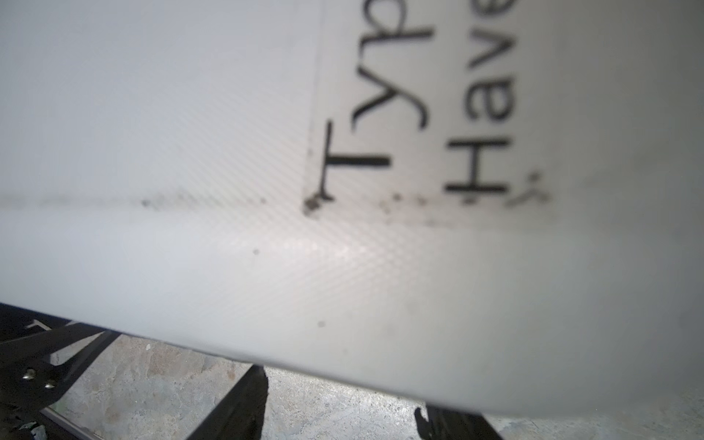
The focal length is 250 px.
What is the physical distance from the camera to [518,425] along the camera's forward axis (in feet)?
0.64

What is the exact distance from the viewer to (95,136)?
62 millimetres

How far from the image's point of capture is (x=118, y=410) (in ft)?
1.09

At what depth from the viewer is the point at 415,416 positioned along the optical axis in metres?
0.21

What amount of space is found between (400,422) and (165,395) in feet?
0.95

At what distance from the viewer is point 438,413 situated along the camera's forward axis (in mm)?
74

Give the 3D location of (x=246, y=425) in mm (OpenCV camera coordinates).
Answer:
(-27, 51, 72)

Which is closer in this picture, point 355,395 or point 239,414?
point 239,414

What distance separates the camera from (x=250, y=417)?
75 millimetres

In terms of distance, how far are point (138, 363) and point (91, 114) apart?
0.39m

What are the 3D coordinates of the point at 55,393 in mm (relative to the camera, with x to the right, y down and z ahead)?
(-251, 128, 216)

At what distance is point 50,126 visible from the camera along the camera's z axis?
0.07 metres

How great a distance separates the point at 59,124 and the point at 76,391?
1.638ft

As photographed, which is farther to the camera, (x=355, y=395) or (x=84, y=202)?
(x=355, y=395)

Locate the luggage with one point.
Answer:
(228, 152)

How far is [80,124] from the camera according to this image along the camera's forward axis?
6.4 centimetres

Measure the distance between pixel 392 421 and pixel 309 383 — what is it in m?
0.09

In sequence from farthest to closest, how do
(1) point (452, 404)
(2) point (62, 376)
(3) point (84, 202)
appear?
(2) point (62, 376), (3) point (84, 202), (1) point (452, 404)
